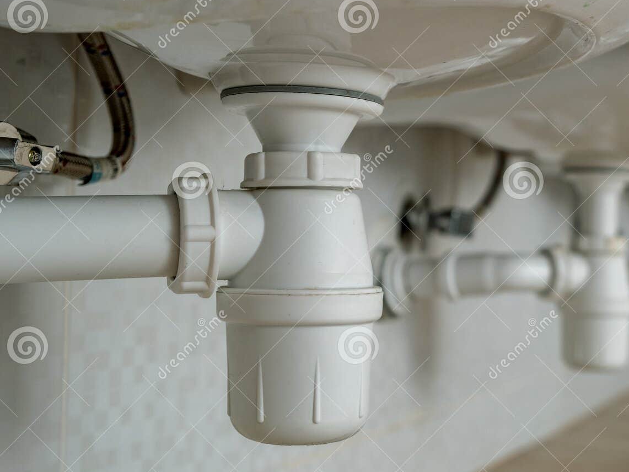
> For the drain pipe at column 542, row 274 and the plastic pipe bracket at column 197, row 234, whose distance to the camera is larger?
The drain pipe, I'd say.
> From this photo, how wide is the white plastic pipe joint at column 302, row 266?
About 6.5 centimeters, judging by the image.
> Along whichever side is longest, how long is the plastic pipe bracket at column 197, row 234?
5.6 centimeters, roughly.
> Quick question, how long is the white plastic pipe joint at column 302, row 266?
18.2 centimeters.
